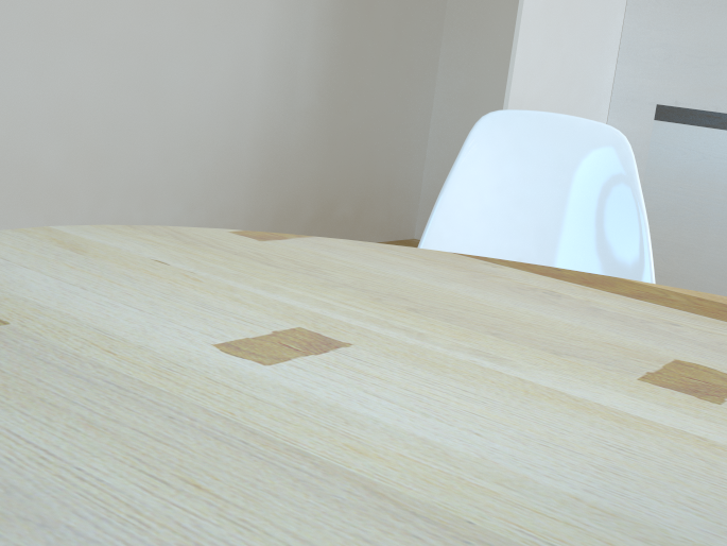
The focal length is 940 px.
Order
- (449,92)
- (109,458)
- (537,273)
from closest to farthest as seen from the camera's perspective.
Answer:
1. (109,458)
2. (537,273)
3. (449,92)

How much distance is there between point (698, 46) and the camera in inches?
155

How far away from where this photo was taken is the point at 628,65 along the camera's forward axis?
13.6 feet

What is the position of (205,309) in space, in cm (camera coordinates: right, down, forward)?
(-12, 3, 72)

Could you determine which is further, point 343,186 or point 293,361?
point 343,186

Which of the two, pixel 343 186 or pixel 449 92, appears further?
pixel 449 92

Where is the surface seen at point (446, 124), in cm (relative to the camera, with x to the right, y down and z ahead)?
(49, -87, 546)

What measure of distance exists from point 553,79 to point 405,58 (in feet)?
5.31

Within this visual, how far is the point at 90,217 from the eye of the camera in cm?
378

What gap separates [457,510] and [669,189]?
6.61 ft

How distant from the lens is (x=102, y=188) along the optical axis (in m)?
3.79

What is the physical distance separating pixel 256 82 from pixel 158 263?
3.59 m

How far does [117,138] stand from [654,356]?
332 cm

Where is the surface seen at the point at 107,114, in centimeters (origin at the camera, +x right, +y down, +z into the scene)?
(-100, -62, 372)

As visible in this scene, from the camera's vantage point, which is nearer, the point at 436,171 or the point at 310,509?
the point at 310,509

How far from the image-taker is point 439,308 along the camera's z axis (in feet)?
2.69

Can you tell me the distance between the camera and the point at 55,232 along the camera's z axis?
93cm

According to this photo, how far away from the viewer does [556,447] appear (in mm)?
526

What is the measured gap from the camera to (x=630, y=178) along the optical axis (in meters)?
1.51

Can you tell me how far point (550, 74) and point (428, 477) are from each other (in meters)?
3.42

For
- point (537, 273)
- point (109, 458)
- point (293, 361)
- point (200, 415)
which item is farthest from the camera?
point (537, 273)

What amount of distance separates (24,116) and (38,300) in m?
2.98

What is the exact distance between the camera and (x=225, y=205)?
4.35 metres
